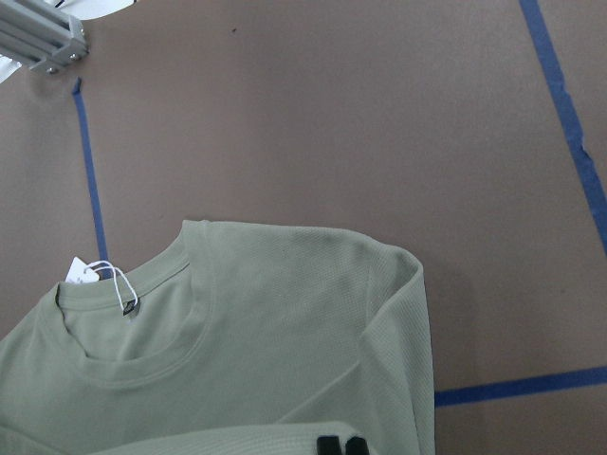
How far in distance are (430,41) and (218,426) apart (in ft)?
1.105

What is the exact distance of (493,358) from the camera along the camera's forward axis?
28.4 cm

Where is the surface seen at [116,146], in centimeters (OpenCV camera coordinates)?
(-18.2, -7.7, 42.3)

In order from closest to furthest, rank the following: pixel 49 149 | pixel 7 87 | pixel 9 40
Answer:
1. pixel 9 40
2. pixel 49 149
3. pixel 7 87

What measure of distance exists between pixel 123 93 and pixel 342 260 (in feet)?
0.901

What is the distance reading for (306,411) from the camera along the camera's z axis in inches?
12.55

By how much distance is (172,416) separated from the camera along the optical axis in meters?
0.369

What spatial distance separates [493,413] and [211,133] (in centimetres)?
30.4

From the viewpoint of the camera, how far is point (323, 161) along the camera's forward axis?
340 millimetres

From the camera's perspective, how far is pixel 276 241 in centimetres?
34.7

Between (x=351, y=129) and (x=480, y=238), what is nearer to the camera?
(x=480, y=238)

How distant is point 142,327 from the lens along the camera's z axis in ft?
1.280

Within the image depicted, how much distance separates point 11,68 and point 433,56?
1.507 ft

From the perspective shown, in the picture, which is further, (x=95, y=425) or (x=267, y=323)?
(x=95, y=425)

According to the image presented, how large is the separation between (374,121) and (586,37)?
144mm

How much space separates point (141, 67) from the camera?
419 millimetres

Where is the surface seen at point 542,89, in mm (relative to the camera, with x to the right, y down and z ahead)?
(156, -89, 287)

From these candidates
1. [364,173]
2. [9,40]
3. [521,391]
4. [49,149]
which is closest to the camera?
[521,391]

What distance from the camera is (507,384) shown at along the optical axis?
28.0 centimetres

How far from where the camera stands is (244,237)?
358 millimetres

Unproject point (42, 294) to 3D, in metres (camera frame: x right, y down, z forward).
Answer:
(-0.267, 0.070, 0.446)

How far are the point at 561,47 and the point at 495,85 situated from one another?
0.146 ft

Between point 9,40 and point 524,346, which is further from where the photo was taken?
point 9,40
